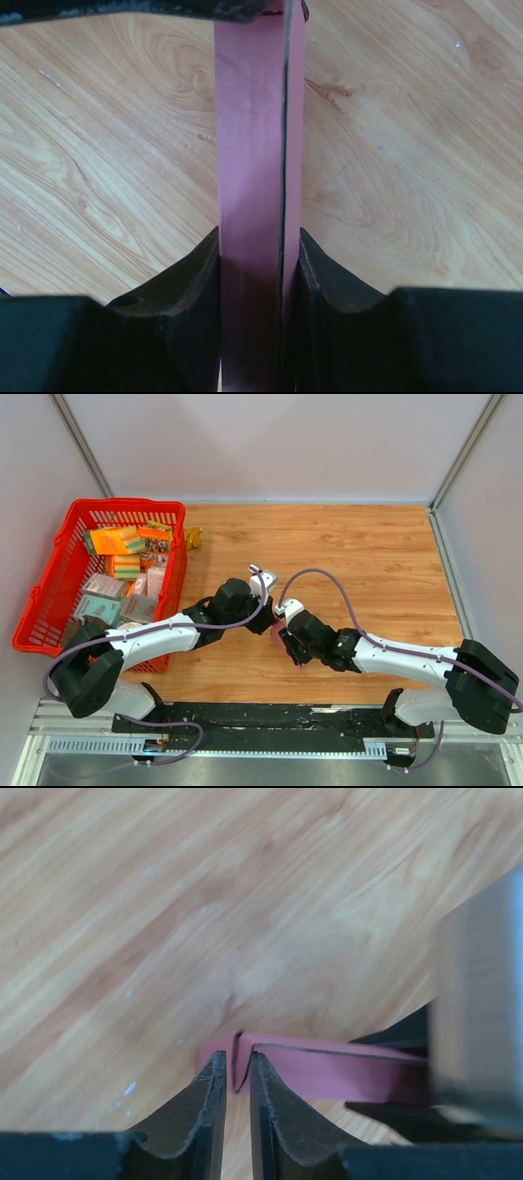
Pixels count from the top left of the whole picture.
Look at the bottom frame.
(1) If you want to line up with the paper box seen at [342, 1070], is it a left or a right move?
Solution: right
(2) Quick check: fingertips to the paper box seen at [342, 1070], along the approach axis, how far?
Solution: approximately 0.8 centimetres
